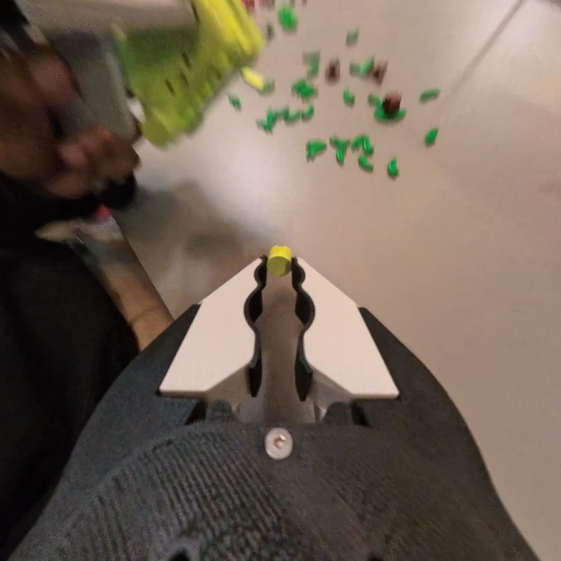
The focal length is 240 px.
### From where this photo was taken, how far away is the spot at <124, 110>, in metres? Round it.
0.12 m

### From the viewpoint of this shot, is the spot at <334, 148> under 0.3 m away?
Yes

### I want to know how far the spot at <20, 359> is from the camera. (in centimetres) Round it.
13 cm

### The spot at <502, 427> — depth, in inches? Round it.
6 in

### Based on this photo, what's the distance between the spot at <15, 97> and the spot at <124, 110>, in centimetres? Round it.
5 cm

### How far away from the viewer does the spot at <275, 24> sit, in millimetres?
286 mm

